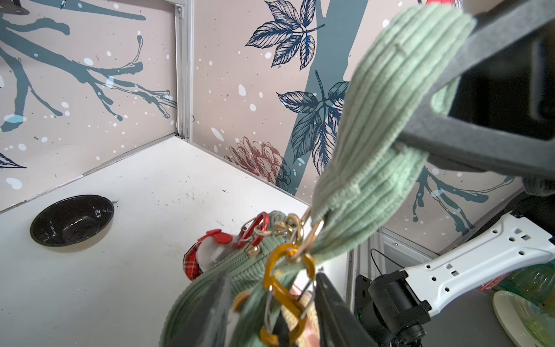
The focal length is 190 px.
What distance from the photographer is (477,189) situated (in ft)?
1.670

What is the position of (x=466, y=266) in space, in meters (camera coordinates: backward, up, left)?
(-0.304, -0.141, -0.301)

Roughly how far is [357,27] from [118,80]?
0.650 m

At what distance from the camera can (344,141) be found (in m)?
0.069

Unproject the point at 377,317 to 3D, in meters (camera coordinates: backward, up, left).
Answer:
(-0.362, -0.257, -0.193)

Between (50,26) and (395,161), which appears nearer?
(395,161)

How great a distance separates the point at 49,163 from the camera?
1.557 feet

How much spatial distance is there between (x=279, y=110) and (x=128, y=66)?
1.485 ft

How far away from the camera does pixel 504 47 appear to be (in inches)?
2.37

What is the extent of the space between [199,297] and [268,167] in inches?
24.93

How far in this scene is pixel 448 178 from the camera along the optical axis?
0.524 meters

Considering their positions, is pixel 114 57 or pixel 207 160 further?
pixel 207 160

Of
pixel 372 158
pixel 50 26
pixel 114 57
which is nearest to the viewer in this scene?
pixel 372 158

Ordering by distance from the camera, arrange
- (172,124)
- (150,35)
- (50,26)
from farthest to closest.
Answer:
1. (172,124)
2. (150,35)
3. (50,26)

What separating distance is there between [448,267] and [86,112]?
85.4cm

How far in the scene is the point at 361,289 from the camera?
0.461 meters

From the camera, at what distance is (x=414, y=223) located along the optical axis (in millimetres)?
615

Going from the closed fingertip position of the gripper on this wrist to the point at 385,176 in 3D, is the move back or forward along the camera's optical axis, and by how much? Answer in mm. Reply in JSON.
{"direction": "back", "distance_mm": 28}

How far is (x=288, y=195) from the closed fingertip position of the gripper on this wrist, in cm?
57.3

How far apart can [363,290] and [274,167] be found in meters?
0.437

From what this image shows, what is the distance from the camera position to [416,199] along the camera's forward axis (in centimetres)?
57.9

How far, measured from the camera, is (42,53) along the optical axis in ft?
1.319

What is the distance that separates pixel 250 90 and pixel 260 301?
623 millimetres

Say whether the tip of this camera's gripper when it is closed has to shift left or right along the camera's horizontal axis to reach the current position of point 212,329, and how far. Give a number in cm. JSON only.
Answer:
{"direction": "left", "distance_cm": 2.1}

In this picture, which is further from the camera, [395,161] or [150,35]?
[150,35]

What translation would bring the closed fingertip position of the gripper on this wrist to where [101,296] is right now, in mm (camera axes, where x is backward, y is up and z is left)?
(-240, -155, 297)

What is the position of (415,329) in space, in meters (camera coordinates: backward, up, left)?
(-0.296, -0.228, -0.215)
